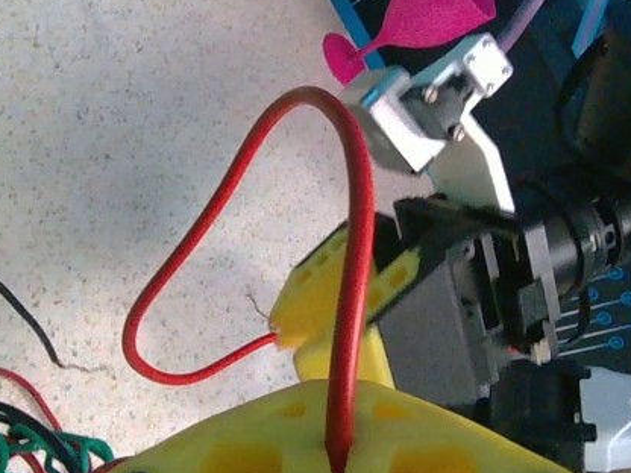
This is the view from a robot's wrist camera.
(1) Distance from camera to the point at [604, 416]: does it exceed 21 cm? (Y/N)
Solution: Y
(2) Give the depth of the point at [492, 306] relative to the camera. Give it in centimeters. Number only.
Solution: 22.6
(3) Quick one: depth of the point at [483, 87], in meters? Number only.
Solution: 0.221
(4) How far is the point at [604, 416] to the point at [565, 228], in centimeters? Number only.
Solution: 23.8
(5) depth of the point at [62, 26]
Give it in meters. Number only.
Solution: 0.397
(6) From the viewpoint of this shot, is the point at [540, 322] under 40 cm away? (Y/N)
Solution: Y
